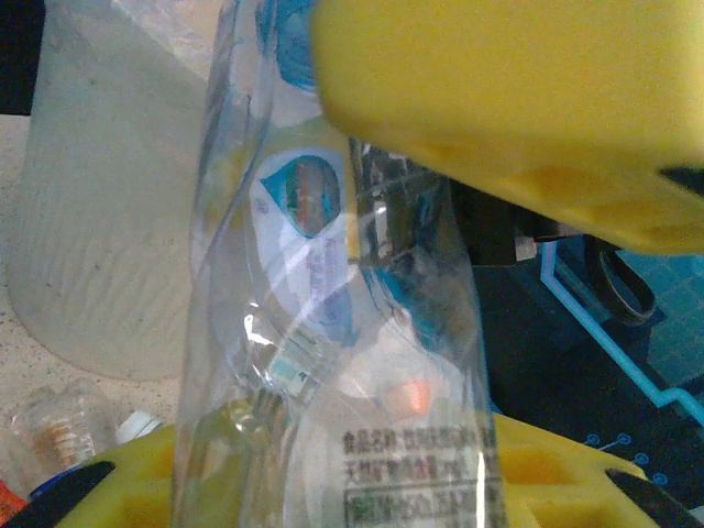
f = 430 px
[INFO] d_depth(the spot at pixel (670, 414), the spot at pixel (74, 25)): 42 centimetres
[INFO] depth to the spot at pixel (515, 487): 6 centimetres
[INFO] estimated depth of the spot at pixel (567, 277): 65 centimetres
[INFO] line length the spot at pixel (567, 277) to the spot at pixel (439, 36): 69 centimetres
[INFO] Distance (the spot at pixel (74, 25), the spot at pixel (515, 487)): 25 centimetres
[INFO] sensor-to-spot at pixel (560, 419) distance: 70 centimetres
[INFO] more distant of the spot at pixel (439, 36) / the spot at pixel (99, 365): The spot at pixel (99, 365)
